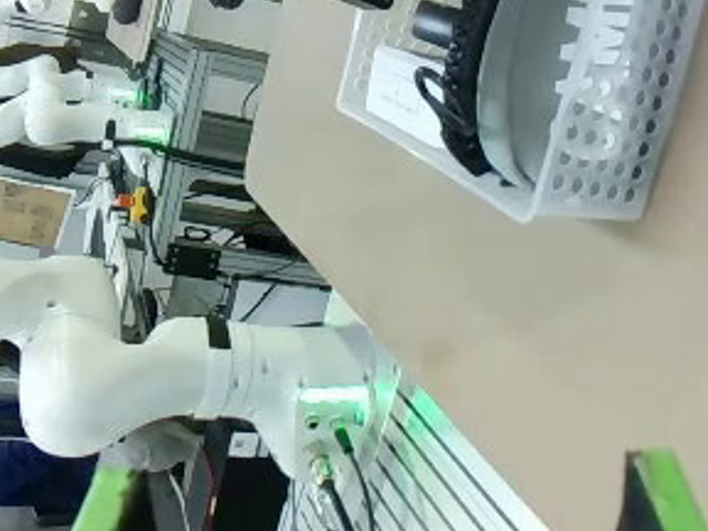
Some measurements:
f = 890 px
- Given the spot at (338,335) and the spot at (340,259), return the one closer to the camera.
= spot at (340,259)
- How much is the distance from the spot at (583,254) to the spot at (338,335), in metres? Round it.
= 0.58
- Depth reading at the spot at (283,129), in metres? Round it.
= 1.01
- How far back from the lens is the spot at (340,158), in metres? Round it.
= 0.84
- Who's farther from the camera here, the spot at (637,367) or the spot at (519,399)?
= spot at (519,399)
